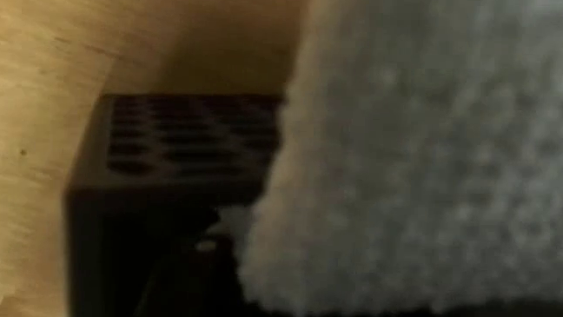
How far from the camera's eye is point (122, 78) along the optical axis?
220mm

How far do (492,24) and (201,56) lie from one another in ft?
0.508

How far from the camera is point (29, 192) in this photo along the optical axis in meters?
0.221

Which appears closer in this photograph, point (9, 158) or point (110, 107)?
point (110, 107)

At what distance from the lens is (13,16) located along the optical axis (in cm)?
20.9

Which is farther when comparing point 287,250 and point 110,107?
point 110,107

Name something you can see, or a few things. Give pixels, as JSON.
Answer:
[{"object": "white cloth towel", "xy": [503, 166]}]

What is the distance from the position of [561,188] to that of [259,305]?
52mm

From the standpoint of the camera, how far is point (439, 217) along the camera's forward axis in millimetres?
90

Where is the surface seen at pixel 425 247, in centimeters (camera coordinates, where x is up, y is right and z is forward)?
(-1.3, 2.1, 9.3)

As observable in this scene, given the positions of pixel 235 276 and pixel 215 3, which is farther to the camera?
pixel 215 3

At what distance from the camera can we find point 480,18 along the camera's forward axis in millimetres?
81

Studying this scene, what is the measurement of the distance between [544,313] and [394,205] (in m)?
0.030

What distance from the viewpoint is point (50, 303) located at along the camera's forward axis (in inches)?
9.06

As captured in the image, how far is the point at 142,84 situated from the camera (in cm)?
22.1

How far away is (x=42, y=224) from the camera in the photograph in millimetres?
224

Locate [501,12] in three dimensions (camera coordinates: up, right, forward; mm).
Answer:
(19, 29, 80)
